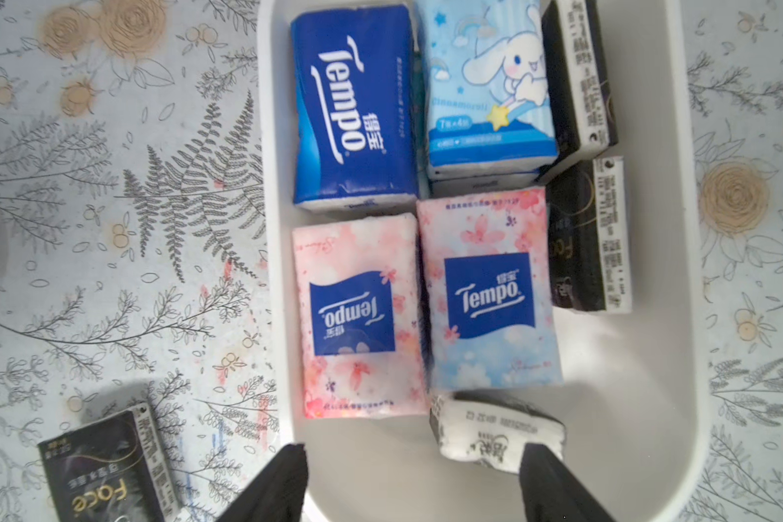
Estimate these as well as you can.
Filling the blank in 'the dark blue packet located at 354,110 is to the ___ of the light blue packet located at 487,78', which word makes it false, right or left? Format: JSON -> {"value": "right"}
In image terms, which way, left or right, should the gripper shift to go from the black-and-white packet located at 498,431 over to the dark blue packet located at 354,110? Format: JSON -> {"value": "left"}
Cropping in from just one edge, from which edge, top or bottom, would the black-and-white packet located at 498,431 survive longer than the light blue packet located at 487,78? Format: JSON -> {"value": "top"}
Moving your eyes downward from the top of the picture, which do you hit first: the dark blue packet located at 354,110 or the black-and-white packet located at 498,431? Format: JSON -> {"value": "the dark blue packet"}
